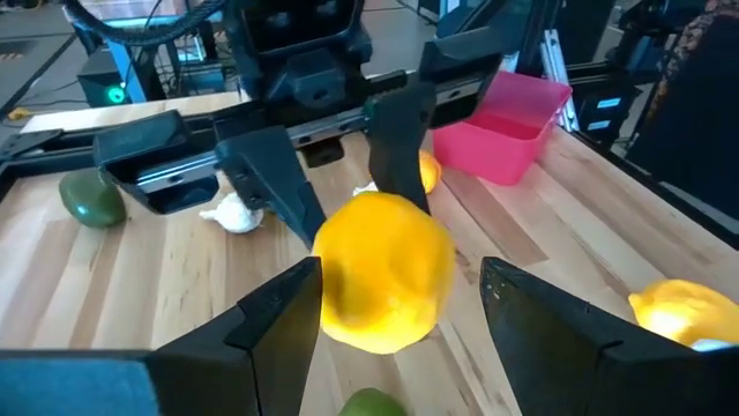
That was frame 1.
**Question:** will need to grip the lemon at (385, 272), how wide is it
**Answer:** Around 0.045 m, I'd say.

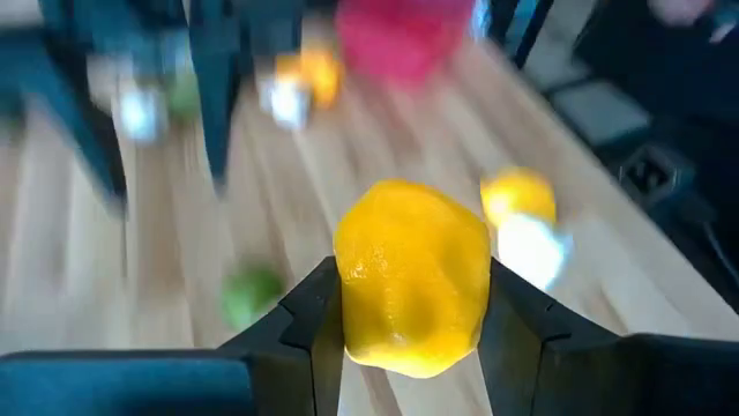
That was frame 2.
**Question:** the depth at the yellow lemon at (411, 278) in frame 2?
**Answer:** Its depth is about 0.087 m.

